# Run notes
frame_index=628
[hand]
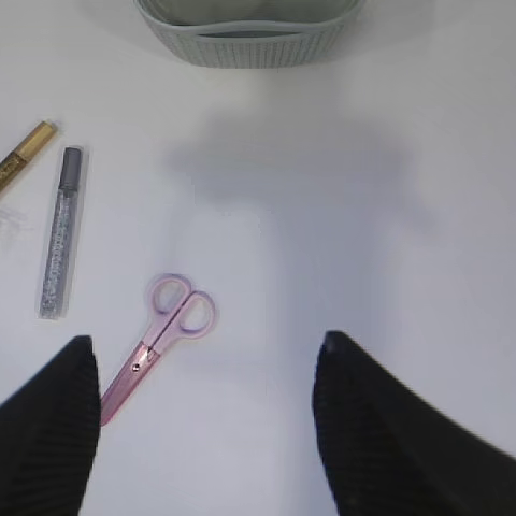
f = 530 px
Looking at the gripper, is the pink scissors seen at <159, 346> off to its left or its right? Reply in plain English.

Relative to the gripper, the pink scissors seen at <159, 346> are on the left.

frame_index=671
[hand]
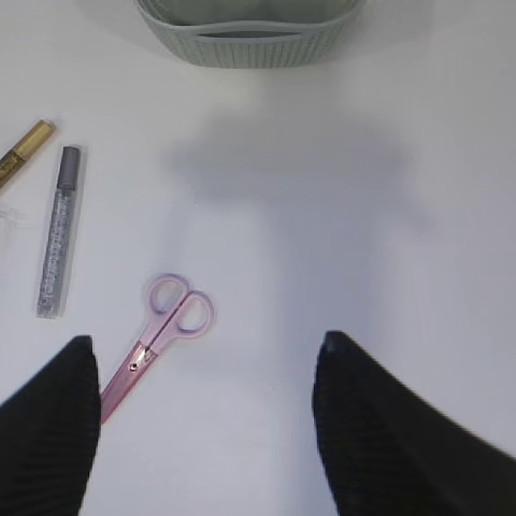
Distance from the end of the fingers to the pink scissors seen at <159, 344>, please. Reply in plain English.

Right now, the pink scissors seen at <159, 344> are 27.1 centimeters from the gripper tips.

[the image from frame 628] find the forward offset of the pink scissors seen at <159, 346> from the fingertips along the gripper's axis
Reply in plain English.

The pink scissors seen at <159, 346> lie ahead of the gripper tips, along the gripper axis, by 21.9 centimeters.

